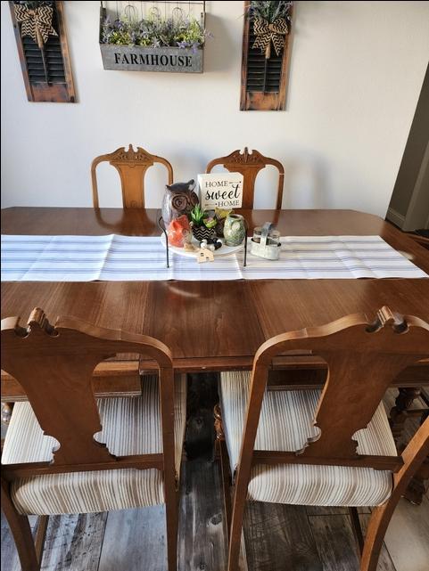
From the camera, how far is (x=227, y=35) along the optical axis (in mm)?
1491

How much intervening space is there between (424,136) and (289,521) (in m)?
2.58

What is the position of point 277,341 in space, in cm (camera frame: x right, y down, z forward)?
(10, 9, 55)

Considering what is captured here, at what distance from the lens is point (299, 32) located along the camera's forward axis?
148 centimetres

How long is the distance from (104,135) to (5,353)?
1.42 m

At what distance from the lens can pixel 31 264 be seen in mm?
1020

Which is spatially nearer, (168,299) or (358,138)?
(168,299)

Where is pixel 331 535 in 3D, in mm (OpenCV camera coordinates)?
(362, 776, 1076)

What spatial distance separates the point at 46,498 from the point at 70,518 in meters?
0.45

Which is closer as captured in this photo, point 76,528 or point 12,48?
point 12,48

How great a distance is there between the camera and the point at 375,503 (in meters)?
0.81

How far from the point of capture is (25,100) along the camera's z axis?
1.52m

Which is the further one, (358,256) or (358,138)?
(358,138)

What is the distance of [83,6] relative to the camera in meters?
0.74

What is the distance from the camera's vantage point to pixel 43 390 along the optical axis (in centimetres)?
59

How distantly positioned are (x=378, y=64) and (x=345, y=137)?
0.32 m

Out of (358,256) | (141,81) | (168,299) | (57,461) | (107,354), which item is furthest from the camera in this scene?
(141,81)

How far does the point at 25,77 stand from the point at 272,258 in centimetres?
130

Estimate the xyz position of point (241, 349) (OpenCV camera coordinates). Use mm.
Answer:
(59, 142, 770)

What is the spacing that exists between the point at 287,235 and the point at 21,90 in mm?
1288

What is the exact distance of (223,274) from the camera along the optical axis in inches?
41.1

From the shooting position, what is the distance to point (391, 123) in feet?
5.68

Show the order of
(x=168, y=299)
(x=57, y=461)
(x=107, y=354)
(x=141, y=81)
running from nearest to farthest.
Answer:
1. (x=107, y=354)
2. (x=57, y=461)
3. (x=168, y=299)
4. (x=141, y=81)
